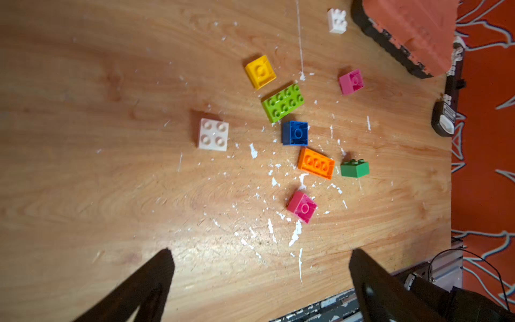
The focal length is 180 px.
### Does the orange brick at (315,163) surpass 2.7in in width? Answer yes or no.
No.

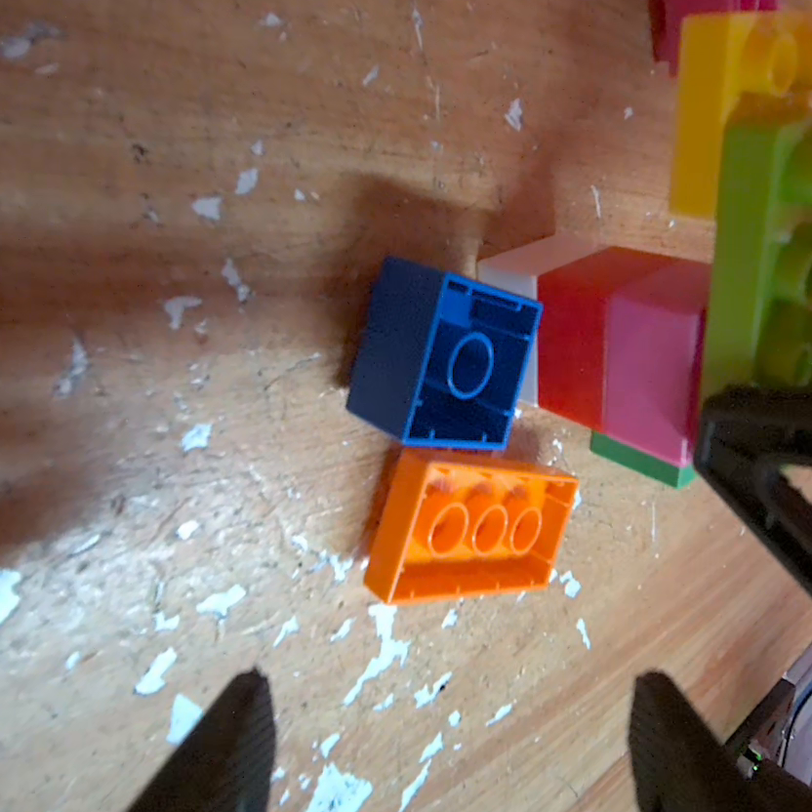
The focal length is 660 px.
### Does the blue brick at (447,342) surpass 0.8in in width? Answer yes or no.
Yes.

